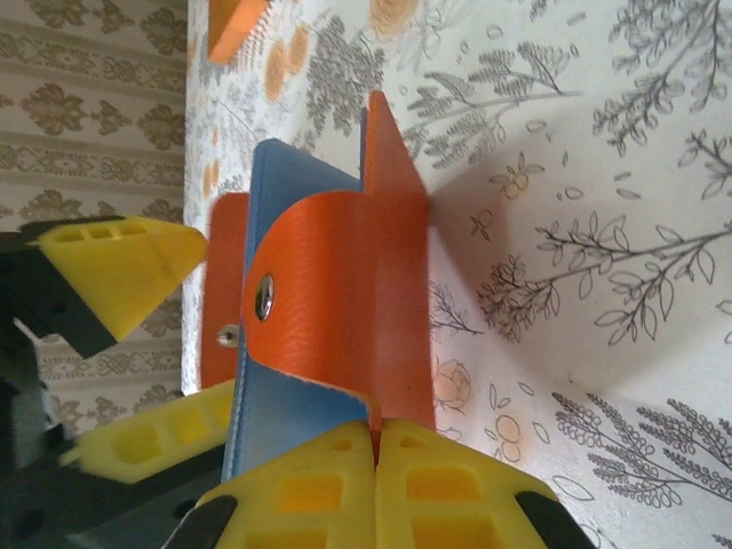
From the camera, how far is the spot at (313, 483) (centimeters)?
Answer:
7.1 centimeters
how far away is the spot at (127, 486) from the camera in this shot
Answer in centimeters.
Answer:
9.8 centimeters
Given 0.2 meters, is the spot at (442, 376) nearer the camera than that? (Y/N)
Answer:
Y
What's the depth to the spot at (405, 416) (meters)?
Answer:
0.108 meters
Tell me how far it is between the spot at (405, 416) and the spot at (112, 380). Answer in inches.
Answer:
26.5 inches
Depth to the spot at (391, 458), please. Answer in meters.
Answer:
0.074 meters
